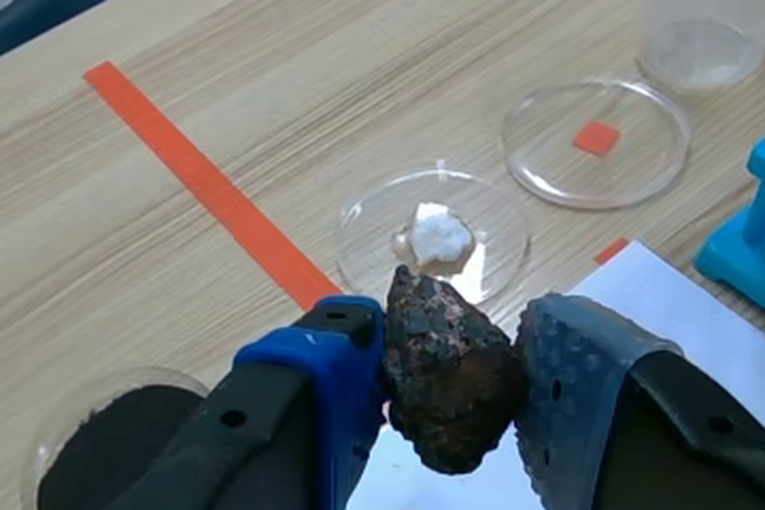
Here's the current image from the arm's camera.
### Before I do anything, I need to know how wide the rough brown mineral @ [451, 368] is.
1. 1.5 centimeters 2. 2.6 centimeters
2. 2.6 centimeters

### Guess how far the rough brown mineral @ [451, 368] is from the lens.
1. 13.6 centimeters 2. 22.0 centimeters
1. 13.6 centimeters

